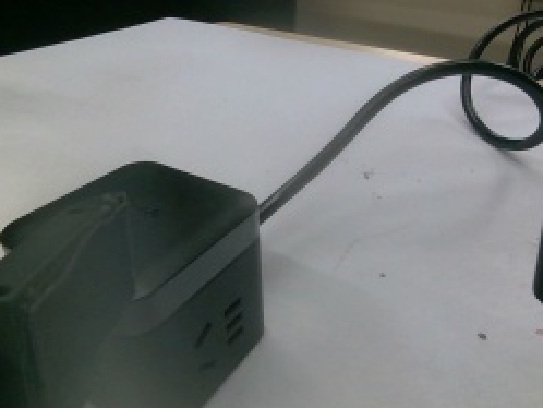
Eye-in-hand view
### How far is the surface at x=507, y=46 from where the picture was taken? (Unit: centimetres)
Approx. 134.3 cm.

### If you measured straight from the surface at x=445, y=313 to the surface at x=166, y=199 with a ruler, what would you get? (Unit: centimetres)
Approx. 11.6 cm.

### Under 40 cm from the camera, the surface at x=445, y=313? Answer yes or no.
Yes.

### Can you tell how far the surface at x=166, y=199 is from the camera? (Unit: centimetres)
Approx. 15.0 cm.

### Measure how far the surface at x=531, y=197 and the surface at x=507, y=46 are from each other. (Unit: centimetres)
Approx. 130.8 cm.

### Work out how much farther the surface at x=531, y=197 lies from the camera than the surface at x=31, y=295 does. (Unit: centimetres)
Approx. 18.7 cm.

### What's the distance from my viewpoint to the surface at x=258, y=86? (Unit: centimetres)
Approx. 42.1 cm.

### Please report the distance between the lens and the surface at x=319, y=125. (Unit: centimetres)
Approx. 34.1 cm.

